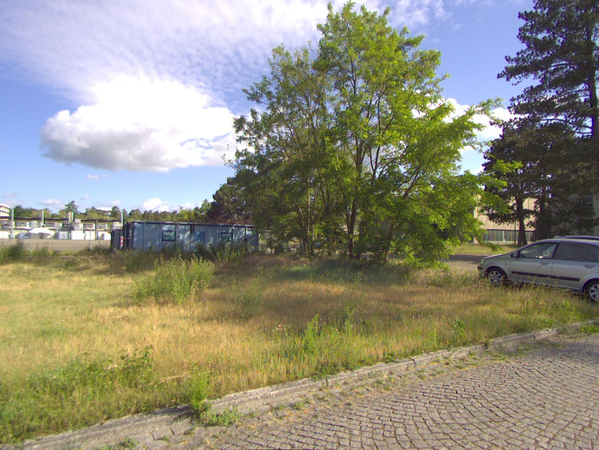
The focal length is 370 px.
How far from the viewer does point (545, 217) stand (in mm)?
47447

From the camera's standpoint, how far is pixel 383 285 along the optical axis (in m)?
10.1

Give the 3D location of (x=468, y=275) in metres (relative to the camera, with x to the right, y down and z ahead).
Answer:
(4.68, 1.35, 10.44)

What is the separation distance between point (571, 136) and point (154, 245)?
28.2 meters

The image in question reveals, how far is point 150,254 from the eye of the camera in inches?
605

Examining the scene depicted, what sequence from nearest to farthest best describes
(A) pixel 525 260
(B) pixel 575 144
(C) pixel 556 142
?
(A) pixel 525 260
(B) pixel 575 144
(C) pixel 556 142

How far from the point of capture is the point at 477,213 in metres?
12.3

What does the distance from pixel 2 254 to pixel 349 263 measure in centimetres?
1226

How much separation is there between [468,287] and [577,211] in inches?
1887

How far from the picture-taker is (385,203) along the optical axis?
37.6 ft

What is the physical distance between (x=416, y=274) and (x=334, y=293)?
4.03 m

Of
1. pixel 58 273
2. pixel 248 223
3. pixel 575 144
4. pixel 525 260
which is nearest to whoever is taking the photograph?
pixel 525 260

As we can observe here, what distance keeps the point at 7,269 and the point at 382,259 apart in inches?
489

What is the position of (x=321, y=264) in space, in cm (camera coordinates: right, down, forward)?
(74, 134, 1286)

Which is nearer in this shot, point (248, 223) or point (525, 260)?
point (525, 260)

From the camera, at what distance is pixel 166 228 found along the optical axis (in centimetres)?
1730

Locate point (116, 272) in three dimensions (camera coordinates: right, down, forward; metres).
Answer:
(-6.00, 1.50, 11.85)

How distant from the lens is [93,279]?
32.8 feet

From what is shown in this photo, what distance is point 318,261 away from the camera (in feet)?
44.0

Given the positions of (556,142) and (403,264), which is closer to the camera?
(403,264)

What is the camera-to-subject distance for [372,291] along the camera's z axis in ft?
31.0

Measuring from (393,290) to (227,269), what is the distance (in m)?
5.82

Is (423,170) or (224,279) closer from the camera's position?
(224,279)
